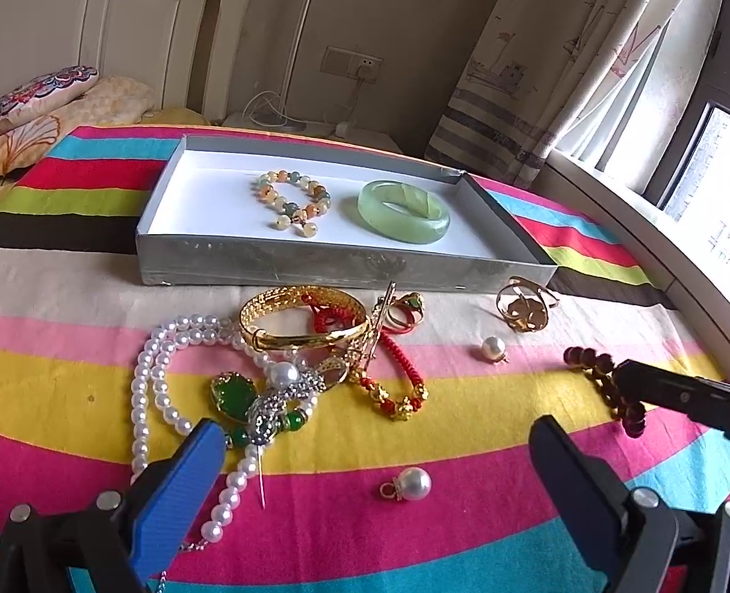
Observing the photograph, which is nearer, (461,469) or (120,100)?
(461,469)

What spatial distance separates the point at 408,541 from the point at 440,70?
1.246 m

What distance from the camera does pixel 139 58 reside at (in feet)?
2.533

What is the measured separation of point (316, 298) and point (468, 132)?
823mm

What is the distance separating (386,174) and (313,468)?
0.299 m

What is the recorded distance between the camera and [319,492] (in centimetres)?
12.7

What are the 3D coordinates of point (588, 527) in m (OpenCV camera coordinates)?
(0.053, 0.054, 0.063)

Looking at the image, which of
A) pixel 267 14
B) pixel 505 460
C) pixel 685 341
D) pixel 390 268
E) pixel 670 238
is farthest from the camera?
pixel 267 14

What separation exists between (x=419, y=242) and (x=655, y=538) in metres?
0.258

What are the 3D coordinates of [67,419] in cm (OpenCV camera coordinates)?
(-12.6, 4.9, 11.3)

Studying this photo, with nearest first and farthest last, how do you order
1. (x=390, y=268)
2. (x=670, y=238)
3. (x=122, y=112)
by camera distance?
1. (x=390, y=268)
2. (x=670, y=238)
3. (x=122, y=112)

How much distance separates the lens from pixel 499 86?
77.4cm

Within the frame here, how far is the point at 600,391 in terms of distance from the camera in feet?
0.708

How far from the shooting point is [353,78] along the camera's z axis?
100.6 cm

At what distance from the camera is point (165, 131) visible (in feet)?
1.189

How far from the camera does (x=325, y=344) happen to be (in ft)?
0.494

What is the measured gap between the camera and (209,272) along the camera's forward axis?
0.188 metres

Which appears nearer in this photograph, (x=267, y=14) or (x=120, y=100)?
(x=120, y=100)

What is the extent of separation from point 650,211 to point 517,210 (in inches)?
16.80

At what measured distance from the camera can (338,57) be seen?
955 millimetres

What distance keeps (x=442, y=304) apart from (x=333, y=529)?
0.523 ft

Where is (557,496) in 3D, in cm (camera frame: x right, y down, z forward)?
(5.3, 5.4, 8.1)
